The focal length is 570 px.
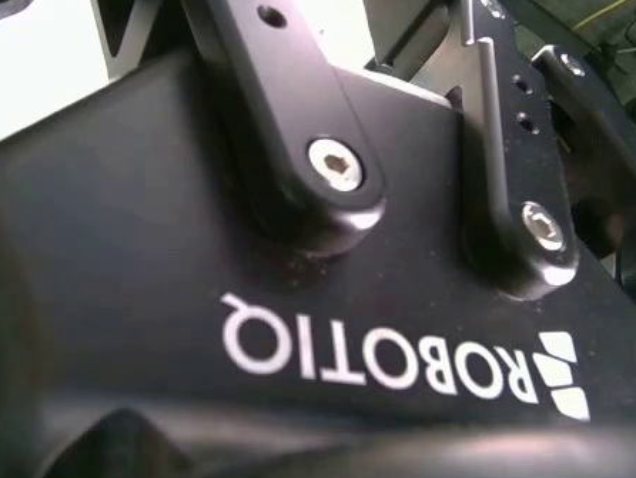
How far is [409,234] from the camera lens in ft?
0.28

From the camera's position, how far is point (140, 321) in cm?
6.0

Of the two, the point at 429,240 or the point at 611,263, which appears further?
the point at 611,263

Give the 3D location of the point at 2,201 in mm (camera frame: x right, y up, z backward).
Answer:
(-35, 4, -61)

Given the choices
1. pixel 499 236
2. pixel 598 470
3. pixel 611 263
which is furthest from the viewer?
pixel 611 263

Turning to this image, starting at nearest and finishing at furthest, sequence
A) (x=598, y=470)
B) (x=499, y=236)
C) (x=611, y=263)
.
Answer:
(x=598, y=470) → (x=499, y=236) → (x=611, y=263)

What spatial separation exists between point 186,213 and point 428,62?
0.09m

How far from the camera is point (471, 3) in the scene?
0.13m

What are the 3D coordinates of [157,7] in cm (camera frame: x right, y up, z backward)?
(-2.9, 4.2, -10.0)

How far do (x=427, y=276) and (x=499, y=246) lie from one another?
0.01 metres

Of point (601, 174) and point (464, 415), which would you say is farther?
point (601, 174)

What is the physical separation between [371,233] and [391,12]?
10.3cm

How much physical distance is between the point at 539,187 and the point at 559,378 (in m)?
0.03

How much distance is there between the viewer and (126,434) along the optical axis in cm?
5.4

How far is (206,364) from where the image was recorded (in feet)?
0.20

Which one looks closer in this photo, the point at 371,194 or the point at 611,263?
the point at 371,194

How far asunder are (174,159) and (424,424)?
46mm

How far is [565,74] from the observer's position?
13.9 cm

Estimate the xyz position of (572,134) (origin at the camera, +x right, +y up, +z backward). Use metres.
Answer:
(0.061, 0.025, -0.136)

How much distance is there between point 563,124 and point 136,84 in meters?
0.10

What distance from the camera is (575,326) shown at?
0.09m

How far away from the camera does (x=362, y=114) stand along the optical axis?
3.80 inches

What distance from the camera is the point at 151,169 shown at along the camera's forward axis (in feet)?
0.23
